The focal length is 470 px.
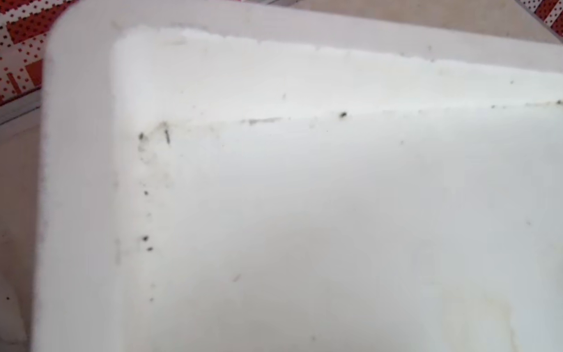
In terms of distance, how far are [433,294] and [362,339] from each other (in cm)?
2.7

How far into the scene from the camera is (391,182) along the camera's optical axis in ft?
0.468

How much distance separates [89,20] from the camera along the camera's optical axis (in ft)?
0.372

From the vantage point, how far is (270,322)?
0.358 feet

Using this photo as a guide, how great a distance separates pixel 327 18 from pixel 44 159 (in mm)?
88

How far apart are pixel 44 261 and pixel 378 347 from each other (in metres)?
0.077

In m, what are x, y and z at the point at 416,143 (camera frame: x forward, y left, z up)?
(0.154, -0.044, 0.009)

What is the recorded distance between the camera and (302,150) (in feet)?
0.455

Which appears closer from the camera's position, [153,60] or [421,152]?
[153,60]

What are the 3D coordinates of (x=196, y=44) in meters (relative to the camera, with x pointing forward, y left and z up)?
(0.123, 0.021, 0.031)

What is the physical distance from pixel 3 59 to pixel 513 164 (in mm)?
447

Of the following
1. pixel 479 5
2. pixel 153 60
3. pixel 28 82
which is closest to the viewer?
pixel 153 60

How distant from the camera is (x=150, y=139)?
0.125m

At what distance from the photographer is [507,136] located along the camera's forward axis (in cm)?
16.9

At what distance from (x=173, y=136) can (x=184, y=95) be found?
0.011 meters

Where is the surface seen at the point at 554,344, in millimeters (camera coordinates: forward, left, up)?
(130, -79, -46)

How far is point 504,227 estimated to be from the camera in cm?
14.7

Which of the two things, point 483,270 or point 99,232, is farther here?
point 483,270

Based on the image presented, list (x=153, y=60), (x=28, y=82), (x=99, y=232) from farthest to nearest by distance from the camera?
(x=28, y=82)
(x=153, y=60)
(x=99, y=232)

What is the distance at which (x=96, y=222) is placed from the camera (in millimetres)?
89

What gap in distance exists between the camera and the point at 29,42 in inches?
17.68

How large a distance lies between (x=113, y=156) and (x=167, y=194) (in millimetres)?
22
